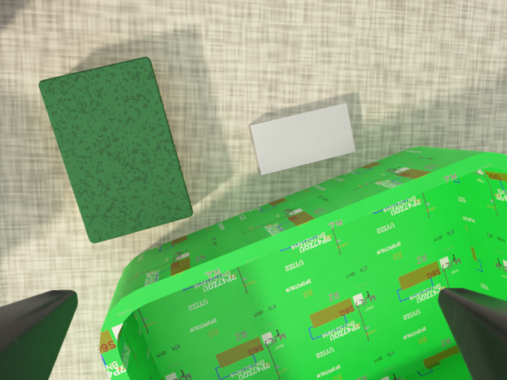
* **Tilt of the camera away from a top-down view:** 13°
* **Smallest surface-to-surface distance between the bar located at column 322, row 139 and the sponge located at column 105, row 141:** 46mm
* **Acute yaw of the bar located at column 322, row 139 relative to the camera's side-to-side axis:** 13°
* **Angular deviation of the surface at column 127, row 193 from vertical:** 90°
